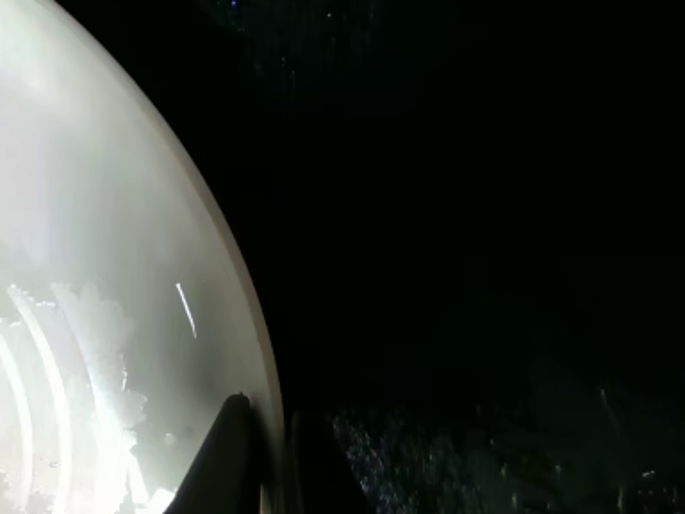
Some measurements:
> Distance of the surface at 259,16 from the lens? (Unit: cm) Number only.
9.0
> the depth at the surface at 193,259? (Unit: cm) Number only.
9.3
> What distance is the surface at 79,36 from the camera at? (Unit: cm) Number only.
8.5
> Report the depth value at the surface at 148,245. (Unit: cm) Number only.
9.2
> How far does the surface at 168,315 lie from the point of view of this shot? (Unit: cm) Number only.
9.5
